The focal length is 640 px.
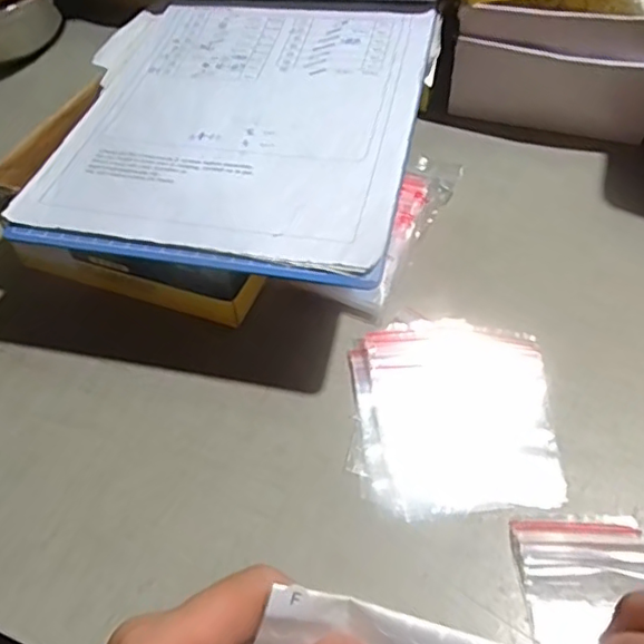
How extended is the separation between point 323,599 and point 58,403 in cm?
21.6

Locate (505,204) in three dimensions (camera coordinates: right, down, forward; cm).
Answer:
(13.2, -8.5, 46.4)

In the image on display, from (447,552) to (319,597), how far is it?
0.332ft

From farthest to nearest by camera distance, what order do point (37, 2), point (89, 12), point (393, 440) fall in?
point (89, 12)
point (37, 2)
point (393, 440)

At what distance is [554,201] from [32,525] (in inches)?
15.54

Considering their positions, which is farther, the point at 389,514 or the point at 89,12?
the point at 89,12

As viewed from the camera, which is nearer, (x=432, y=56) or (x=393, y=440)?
(x=393, y=440)

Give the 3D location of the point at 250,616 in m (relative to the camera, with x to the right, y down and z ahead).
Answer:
(-0.025, 0.104, 0.230)

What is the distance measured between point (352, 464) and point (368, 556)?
48 mm

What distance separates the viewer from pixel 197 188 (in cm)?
37.1

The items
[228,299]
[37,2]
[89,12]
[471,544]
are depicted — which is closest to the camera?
[471,544]

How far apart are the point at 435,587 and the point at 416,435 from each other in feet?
0.25

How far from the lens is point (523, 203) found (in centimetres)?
46.6

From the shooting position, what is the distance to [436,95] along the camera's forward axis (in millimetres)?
530

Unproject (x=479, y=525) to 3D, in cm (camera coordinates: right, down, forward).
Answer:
(7.6, 9.8, 31.7)

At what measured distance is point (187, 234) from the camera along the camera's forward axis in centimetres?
34.3

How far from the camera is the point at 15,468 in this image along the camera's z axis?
1.129 ft

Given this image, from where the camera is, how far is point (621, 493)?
12.88 inches

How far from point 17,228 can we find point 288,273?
0.518 ft

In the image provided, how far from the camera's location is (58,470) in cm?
34.5

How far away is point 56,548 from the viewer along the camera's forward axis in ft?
1.05

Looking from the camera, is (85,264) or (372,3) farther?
(372,3)

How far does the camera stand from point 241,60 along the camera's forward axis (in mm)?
453
